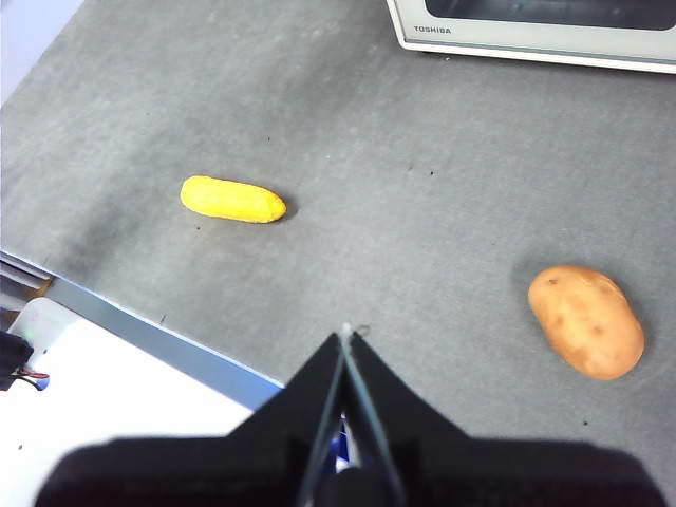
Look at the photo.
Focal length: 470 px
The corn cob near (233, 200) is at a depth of 0.513 m.
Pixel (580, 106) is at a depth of 0.473 m.
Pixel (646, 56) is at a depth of 0.427 m.
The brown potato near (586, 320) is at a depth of 0.338 m.
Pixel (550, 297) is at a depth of 0.359 m.
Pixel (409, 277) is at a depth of 0.454 m.
